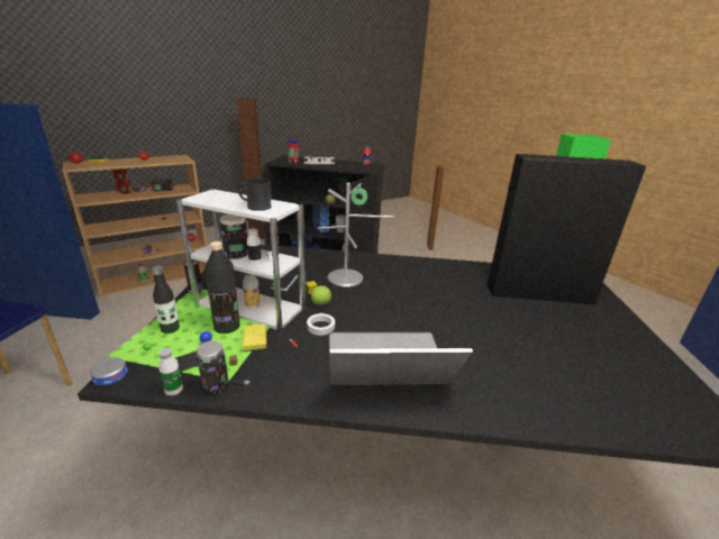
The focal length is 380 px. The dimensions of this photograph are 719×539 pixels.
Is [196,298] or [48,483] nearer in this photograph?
[196,298]

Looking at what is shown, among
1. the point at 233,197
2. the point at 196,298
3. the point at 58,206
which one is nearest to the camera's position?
the point at 233,197

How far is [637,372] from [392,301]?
0.833 m

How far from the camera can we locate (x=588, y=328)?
141.7cm

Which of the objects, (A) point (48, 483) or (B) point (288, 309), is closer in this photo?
(B) point (288, 309)

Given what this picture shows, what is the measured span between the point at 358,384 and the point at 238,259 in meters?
0.596

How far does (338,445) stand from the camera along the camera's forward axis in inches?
68.50

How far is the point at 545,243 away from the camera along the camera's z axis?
4.846 ft

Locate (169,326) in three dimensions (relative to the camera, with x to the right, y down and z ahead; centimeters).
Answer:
(-62.8, 18.7, 126.5)

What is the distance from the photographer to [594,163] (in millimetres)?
1335

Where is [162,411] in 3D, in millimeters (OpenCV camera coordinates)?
(-960, 692, 1867)

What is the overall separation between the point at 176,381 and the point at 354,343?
0.529 m

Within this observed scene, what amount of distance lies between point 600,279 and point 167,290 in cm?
159.7

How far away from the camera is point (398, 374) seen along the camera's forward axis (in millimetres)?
1051

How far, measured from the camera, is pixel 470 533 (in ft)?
4.666

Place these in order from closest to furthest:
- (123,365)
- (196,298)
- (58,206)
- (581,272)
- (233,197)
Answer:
(123,365) < (233,197) < (196,298) < (581,272) < (58,206)

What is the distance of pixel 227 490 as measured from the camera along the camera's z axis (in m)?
1.531

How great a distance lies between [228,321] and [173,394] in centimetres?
29.5

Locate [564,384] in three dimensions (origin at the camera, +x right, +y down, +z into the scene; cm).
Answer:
(61.1, 34.3, 114.3)

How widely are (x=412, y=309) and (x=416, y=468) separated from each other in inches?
28.57

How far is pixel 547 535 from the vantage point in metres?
1.431

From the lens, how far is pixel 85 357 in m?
2.186

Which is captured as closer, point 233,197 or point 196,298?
point 233,197
